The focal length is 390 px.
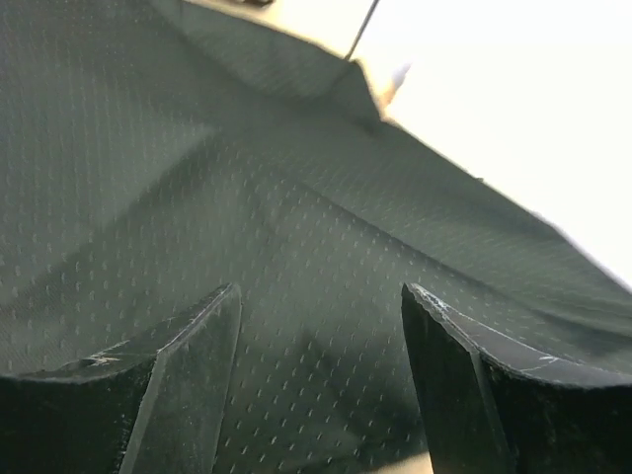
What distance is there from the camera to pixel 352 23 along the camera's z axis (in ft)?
2.240

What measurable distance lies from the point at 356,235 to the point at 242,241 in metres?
0.070

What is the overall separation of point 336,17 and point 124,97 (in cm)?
52.2

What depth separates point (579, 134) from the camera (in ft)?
2.077

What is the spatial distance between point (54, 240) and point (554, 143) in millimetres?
729

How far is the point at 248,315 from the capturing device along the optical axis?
196 mm

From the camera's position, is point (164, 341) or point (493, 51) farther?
point (493, 51)

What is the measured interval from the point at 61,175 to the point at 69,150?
19 millimetres

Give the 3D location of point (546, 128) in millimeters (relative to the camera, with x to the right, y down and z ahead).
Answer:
(378, -194, 653)

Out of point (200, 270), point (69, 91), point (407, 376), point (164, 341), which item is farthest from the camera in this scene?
point (69, 91)

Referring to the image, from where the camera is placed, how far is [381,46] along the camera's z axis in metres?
0.708

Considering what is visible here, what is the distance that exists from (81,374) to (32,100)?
0.250m

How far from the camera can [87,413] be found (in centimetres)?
5.3

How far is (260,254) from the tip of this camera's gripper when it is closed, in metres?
0.080

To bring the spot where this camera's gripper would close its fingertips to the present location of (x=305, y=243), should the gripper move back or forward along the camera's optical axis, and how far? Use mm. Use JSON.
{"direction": "forward", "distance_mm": 81}

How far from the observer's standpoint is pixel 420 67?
64.8 centimetres

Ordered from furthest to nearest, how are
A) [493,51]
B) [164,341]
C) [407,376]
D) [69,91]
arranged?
[493,51] → [69,91] → [407,376] → [164,341]

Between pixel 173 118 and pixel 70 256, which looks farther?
pixel 173 118

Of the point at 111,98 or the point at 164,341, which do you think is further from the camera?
the point at 111,98

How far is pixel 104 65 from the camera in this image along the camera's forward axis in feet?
0.882

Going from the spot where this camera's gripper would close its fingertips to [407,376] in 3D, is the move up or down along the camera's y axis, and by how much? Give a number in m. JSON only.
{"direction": "down", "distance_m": 0.046}

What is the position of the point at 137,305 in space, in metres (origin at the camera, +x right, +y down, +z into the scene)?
(-0.093, 0.031, 0.193)

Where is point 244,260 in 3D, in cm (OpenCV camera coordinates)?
(-4.4, 1.0, 21.7)

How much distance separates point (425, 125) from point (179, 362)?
0.563m

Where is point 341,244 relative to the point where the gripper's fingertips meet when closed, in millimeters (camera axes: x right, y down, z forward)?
(12, -17, 86)

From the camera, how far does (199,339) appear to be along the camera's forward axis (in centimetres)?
9.7

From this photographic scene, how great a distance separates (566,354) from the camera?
227 mm
